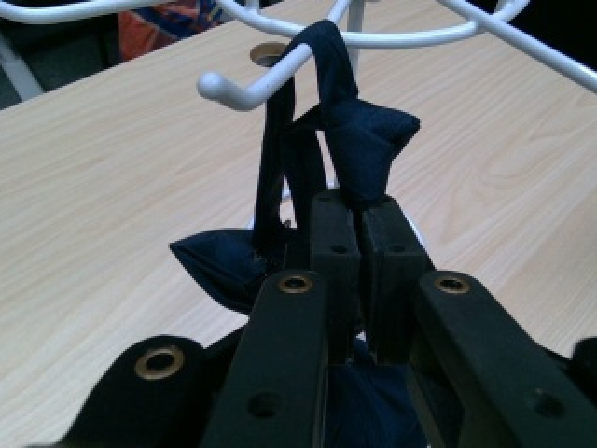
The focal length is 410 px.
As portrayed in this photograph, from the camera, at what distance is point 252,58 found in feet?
1.454

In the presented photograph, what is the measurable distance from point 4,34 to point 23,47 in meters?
0.132

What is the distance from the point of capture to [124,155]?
1.178ft

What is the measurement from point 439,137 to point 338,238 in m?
0.321

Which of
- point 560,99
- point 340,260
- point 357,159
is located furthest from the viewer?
point 560,99

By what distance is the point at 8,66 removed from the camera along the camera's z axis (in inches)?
55.63

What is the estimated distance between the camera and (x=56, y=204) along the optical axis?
328 millimetres

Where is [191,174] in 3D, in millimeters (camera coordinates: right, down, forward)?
(-90, -42, 347)

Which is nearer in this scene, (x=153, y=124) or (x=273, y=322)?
(x=273, y=322)

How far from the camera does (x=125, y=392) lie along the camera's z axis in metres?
0.057

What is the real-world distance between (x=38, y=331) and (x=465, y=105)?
41.0 centimetres

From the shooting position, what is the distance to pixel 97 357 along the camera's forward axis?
0.849ft

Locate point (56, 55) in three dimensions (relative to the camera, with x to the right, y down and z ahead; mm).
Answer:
(-867, -608, 1503)

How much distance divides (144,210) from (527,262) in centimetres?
29.9

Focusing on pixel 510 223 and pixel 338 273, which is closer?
pixel 338 273

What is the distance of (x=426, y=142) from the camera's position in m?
0.370

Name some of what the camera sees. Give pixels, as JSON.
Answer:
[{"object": "strap", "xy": [336, 140]}]

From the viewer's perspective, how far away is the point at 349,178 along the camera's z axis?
0.114 m
